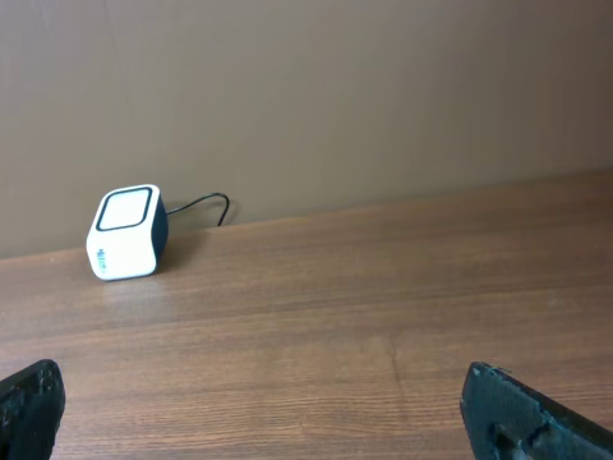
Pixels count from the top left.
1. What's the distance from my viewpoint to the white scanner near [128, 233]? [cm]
approximately 50.8 centimetres
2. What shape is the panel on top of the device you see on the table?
It is roughly square with rounded corners.
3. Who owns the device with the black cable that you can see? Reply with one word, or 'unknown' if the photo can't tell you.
Unknown
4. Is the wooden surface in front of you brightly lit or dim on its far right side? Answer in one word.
Dim
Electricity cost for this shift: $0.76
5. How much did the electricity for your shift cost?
$0.76
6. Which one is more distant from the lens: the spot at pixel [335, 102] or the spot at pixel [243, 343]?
the spot at pixel [335, 102]
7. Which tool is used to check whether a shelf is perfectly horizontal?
A spirit level
